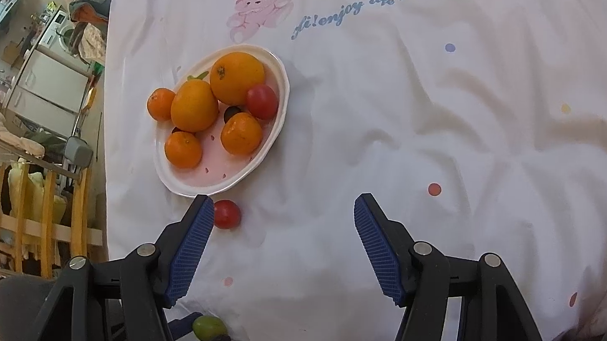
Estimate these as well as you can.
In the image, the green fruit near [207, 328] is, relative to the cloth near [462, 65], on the left.
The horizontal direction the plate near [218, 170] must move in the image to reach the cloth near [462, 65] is right.
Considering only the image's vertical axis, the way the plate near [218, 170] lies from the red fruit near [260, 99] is down.
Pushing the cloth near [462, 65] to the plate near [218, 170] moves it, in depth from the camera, farther
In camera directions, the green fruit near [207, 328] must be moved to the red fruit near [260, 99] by 4.6 cm right, 21.0 cm up and 7.7 cm forward.
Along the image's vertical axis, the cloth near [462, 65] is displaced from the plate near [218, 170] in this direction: up.
